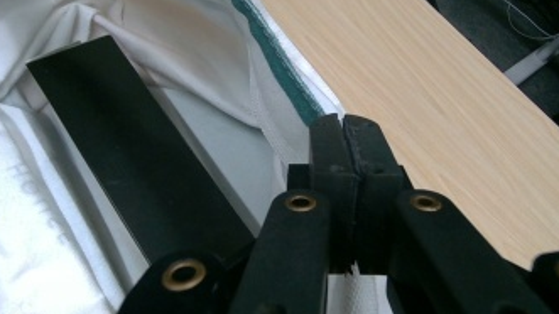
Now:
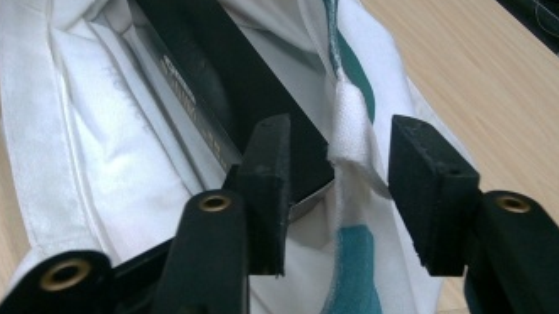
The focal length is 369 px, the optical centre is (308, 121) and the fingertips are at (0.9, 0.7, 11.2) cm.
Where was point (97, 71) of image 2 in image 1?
[0, 172]
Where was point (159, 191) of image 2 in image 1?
out of view
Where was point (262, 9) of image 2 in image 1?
[201, 79]
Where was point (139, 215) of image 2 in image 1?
out of view
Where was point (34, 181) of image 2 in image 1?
out of view
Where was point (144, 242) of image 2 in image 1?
out of view
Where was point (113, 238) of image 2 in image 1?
out of view
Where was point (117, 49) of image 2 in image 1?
[30, 135]
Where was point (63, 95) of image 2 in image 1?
out of view
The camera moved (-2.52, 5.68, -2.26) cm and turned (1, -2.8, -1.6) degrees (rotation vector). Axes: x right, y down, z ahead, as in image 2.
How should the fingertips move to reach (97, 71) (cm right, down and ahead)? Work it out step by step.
In image 1: (0, 172)
Lens distortion: small
Corrected for the turn = (0, 172) rotated by (-1, 2.8, 1.6) degrees = (27, 168)
Parallax in y = 168 - 71 = 97 px
Pixels from centre = 168 - 121 = 47 px
Depth = (focal length * move down - pixels from centre * move ahead) / parallax = (369 * 5.68 - 47 * (-2.26)) / 97 = (2095.92 - (-106.22)) / 97 = 2202.14 / 97 = 22.7 cm
Right of the camera ~ -13.1 cm
Down from the camera ~ -3.1 cm
Offset = (right, down, depth) - fingertips = (-13.1, -3.1, 22.7) - (0.9, 0.7, 11.2) = (-14.0, -3.8, 11.5) cm
Would closing now pinch that exact spot? no
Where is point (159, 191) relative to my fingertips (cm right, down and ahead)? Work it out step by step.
In image 1: out of view, so can't triangulate
Depth ~ 20.9 cm
Right of the camera = (x - centre x) * depth / focal length = (159 - 308) * 20.9 / 369 = -8.4 cm
Down from the camera = (y - centre y) * depth / focal length = (191 - 121) * 20.9 / 369 = 4.0 cm
Offset = (right, down, depth) - fingertips = (-8.4, 4.0, 20.9) - (0.9, 0.7, 11.2) = (-9.3, 3.3, 9.7) cm
Would closing now pinch that exact spot? no
